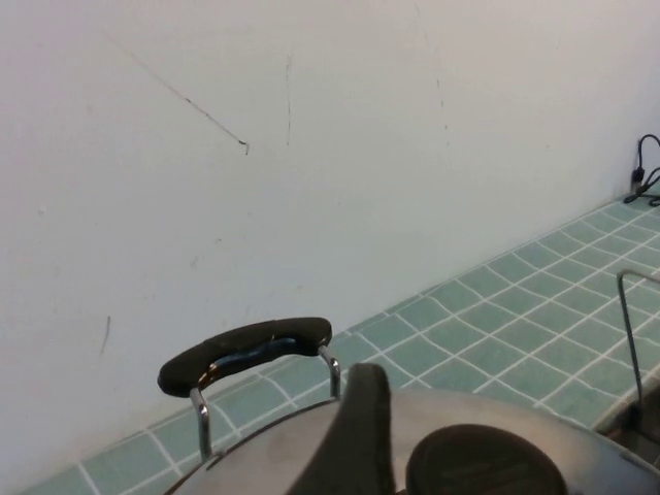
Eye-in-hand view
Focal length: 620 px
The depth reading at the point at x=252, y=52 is 40.6 centimeters.
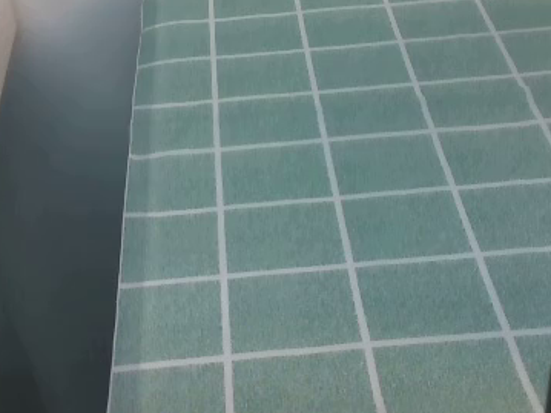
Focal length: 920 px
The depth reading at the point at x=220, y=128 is 47.0 centimeters.
